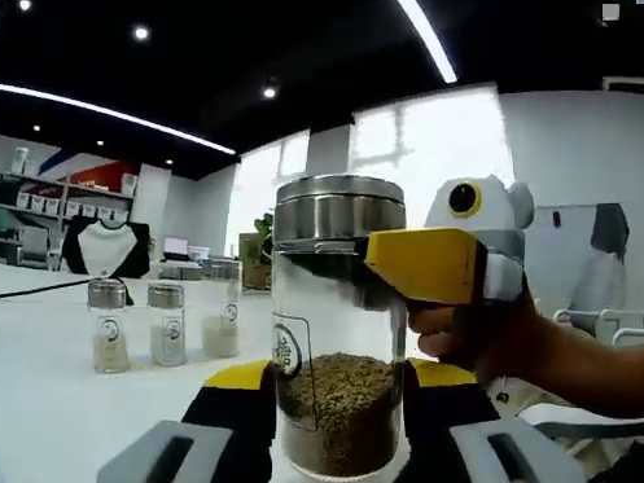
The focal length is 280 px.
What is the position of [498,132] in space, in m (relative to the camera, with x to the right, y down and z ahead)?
(1.600, -1.014, 1.974)

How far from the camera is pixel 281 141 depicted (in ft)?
12.56

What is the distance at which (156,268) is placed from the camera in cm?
250.4

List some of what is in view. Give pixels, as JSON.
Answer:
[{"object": "white table", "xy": [9, 361]}]

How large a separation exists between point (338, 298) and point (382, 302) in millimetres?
15

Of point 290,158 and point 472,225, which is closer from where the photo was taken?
point 472,225

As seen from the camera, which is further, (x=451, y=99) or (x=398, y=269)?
(x=451, y=99)

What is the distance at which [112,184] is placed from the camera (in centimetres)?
384.6

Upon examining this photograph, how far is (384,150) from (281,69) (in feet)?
4.89

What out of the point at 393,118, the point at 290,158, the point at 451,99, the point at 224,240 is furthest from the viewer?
the point at 224,240

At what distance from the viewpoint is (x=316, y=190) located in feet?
0.27

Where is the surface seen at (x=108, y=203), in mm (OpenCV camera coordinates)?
(-3834, -666, 3718)

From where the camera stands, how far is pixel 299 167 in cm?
351.0

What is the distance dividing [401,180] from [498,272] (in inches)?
104.02

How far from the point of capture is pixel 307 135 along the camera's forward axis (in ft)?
11.48

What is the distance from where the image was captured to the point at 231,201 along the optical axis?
441.6 centimetres

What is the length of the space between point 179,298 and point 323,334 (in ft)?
0.81

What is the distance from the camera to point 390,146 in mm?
2684
